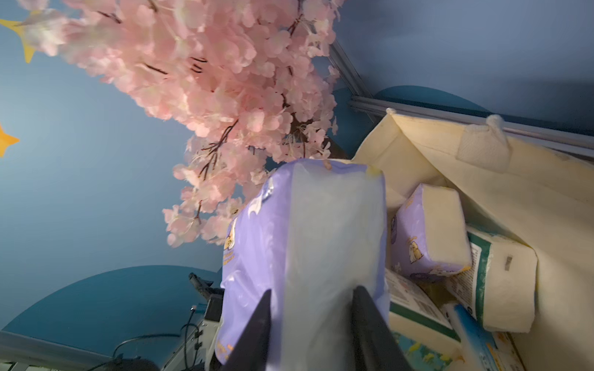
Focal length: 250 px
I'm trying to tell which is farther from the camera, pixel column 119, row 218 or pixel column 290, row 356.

pixel column 119, row 218

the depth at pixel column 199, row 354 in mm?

405 mm

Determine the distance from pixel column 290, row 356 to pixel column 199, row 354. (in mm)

409 mm

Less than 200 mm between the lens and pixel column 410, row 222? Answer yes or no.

no

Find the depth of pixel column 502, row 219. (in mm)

256 mm

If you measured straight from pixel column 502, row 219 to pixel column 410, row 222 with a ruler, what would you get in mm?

100 mm

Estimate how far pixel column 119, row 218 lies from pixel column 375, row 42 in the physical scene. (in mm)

713 mm

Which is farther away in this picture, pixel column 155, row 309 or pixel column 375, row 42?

pixel column 155, row 309

